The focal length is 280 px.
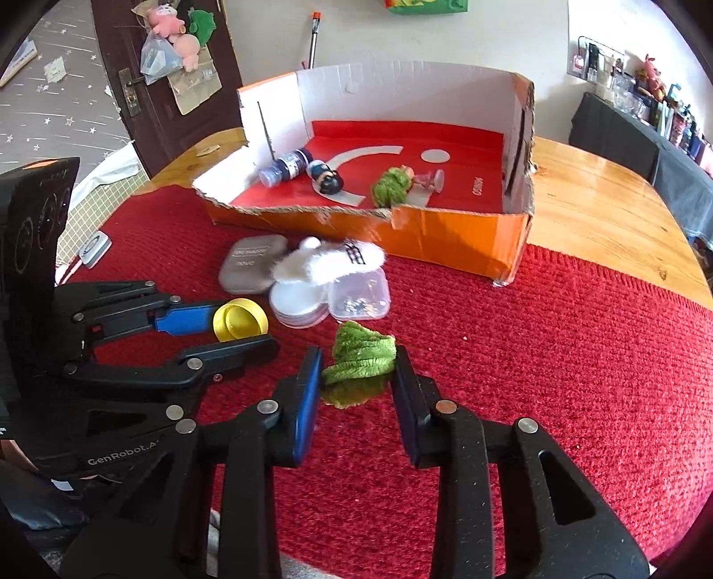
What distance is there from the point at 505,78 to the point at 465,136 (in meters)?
0.090

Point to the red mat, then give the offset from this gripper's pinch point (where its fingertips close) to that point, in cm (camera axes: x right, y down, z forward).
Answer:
(534,356), offset (9.8, 0.3, -0.5)

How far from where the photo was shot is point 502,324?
5.50 inches

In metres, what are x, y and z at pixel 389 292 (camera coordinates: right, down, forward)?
(0.021, 0.004, 0.166)

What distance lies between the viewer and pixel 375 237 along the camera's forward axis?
0.163 meters

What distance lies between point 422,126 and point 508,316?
24.8 centimetres

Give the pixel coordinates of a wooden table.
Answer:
(601, 196)

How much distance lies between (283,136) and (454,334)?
12.02 inches

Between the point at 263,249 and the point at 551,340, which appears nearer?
the point at 551,340

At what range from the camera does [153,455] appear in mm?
48

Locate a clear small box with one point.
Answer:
(361, 295)

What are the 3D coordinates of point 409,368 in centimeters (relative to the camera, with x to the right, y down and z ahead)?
(2.1, 3.1, 9.8)

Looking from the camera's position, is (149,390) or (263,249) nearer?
(149,390)

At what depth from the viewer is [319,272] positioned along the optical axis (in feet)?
0.458

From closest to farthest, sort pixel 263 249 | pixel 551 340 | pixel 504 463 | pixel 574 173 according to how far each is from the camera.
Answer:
pixel 504 463 < pixel 551 340 < pixel 263 249 < pixel 574 173

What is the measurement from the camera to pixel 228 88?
121.5cm

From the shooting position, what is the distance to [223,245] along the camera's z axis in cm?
22.3

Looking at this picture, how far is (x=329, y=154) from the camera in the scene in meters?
0.305

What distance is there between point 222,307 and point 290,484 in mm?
100

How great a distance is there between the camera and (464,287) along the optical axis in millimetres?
160
